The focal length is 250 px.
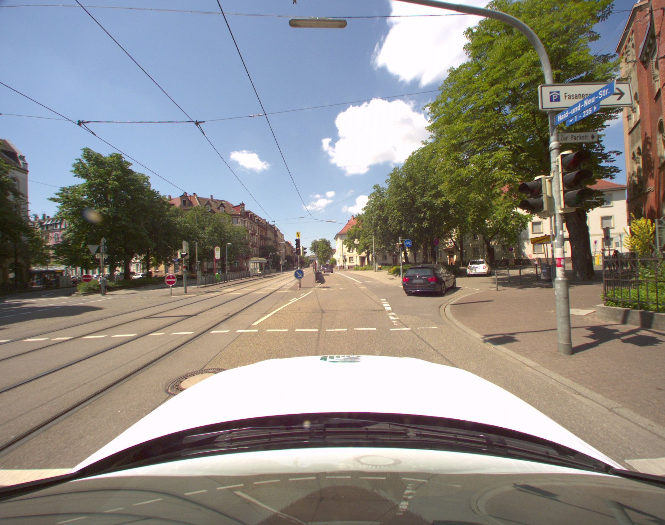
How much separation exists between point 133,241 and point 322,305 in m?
27.9

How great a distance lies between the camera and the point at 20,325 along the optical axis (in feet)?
26.0

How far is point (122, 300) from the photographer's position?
14.6 meters

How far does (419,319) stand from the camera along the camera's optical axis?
679 cm

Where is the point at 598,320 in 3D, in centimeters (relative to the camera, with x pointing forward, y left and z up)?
(538, -566, -126)

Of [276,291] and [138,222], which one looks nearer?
[276,291]

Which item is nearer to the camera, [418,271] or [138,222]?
[418,271]

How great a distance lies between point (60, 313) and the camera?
10.2 m

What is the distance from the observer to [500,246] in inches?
1677

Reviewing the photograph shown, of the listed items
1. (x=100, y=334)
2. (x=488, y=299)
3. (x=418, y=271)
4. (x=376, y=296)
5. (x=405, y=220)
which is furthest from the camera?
(x=405, y=220)

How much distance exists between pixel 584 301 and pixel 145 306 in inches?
645

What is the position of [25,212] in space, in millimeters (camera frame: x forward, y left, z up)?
(33358, 41853, 6470)

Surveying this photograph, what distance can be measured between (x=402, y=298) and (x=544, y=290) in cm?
584

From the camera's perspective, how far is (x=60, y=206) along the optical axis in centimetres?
2557

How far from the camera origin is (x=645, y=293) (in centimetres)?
583

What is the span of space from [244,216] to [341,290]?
61.0 m

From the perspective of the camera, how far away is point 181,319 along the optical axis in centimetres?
781

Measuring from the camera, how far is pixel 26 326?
778cm

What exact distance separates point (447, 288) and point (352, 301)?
16.3ft

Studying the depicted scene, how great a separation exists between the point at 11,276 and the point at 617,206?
8039cm

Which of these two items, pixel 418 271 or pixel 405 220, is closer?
pixel 418 271

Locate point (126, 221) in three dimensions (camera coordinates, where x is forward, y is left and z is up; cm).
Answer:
(2307, 1955, 365)

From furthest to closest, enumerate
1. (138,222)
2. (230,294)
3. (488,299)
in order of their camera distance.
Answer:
1. (138,222)
2. (230,294)
3. (488,299)
